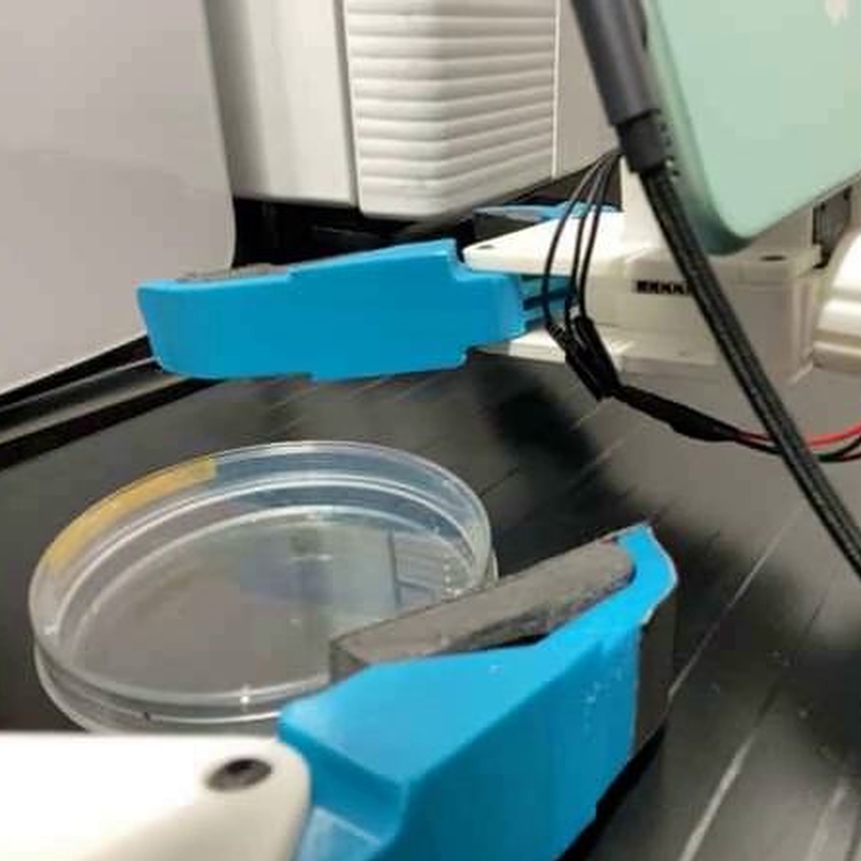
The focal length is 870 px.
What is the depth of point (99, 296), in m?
0.306
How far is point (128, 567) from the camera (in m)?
0.188
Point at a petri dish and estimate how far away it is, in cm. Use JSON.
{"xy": [207, 600], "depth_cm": 18.3}
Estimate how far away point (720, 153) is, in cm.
12.6
